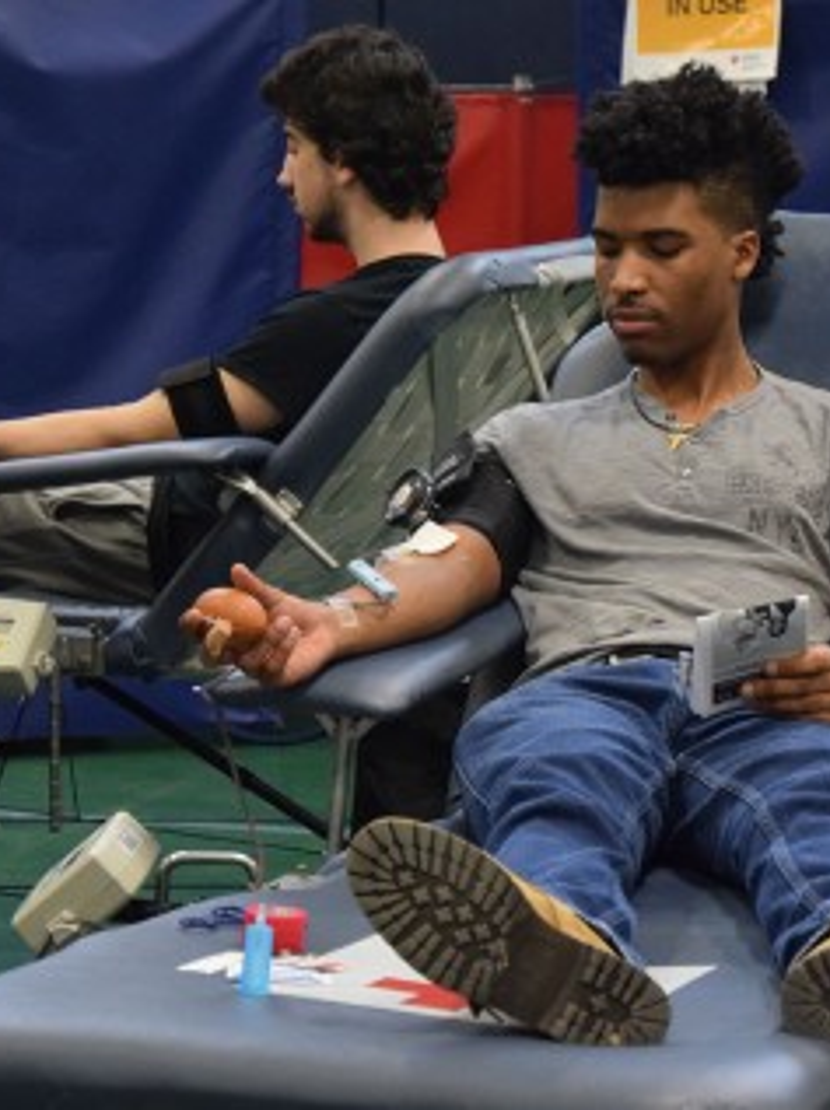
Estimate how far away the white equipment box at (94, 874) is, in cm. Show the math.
Endpoints: (24, 943), (151, 832)
Physical size: about 17.2 cm
Size in pixels = sqrt((151 - 24)^2 + (943 - 832)^2) = 169 px
Focal length: about 3100 px
Distance from the camera = focal length * physical size / size in pixels = 3100 * 17.2 / 169 = 315.5 cm
